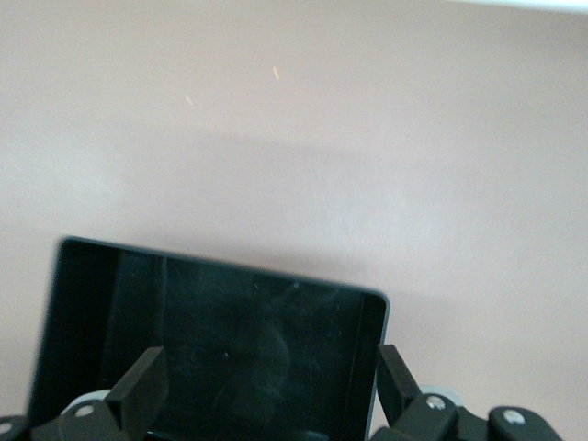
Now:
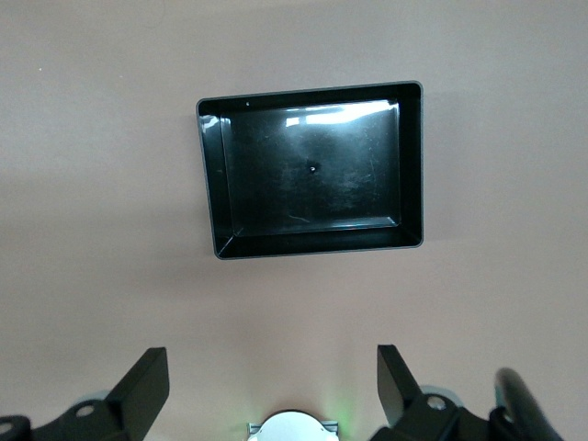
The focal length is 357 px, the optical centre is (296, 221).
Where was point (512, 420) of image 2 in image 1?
on the gripper
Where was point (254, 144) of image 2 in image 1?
[157, 300]
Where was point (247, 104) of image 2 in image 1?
[149, 251]
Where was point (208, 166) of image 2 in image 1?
[55, 329]
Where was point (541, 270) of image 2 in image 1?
out of view
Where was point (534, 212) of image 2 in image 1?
out of view
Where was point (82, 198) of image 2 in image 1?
out of view
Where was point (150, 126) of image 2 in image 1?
[31, 239]
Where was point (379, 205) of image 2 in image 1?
[310, 435]
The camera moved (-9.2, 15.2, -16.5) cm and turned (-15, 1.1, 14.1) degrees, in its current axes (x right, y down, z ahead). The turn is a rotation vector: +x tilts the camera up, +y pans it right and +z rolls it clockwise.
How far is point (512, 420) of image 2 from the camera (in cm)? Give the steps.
In image 1: it moves with the camera, so can't triangulate
Estimated depth ≈ 9.5 cm
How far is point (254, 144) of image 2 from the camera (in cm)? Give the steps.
In image 1: (157, 300)
Lens distortion: small
Without the rotation = (157, 300) rotated by (15, -1.1, -14.1) degrees = (166, 238)
Shift in y = 238 − 144 = 94 px
Pixels from centre = 238 − 221 = 17 px
Depth = (focal length × move down − pixels from centre × move ahead) / shift = (357 × 15.2 − 17 × (-16.5)) / 94 = (5426.4 − (-280.5)) / 94 = 5706.9 / 94 = 60.7 cm
